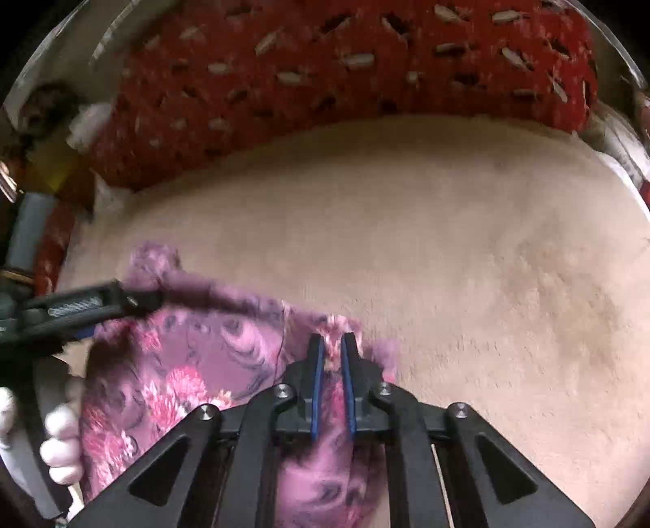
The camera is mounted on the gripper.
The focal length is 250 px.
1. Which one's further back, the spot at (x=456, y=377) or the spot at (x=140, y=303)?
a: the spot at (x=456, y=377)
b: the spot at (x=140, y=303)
b
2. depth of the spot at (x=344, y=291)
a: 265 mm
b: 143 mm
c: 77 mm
b
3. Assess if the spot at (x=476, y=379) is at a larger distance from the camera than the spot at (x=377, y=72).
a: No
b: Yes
a
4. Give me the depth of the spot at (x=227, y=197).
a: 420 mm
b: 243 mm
b
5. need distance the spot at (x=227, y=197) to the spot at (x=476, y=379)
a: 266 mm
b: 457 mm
a
